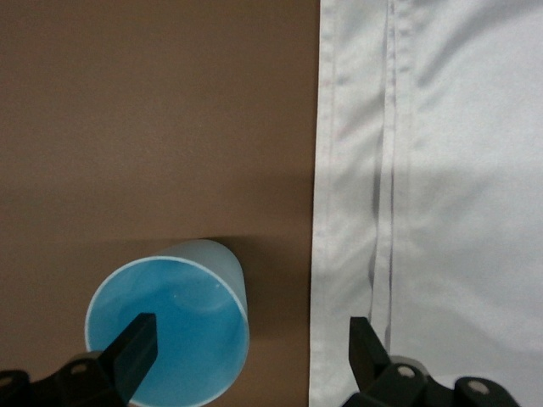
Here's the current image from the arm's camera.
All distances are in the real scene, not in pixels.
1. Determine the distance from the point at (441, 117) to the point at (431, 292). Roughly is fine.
0.12 meters
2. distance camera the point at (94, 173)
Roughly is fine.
0.22 meters
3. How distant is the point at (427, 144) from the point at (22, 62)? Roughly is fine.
0.27 meters
